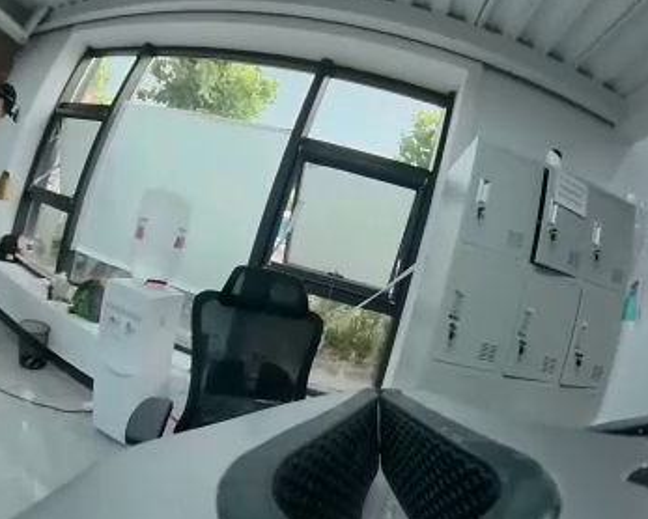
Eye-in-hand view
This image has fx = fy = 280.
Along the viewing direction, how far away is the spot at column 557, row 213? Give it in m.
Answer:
Roughly 0.878 m from the viewpoint.
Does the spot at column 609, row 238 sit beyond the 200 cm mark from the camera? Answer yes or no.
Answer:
No.
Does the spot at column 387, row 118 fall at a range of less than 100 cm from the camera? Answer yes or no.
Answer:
No.
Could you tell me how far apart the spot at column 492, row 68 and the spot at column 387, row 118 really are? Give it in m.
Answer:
About 0.773 m, straight-line.
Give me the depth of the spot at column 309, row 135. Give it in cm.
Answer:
177.8 cm.
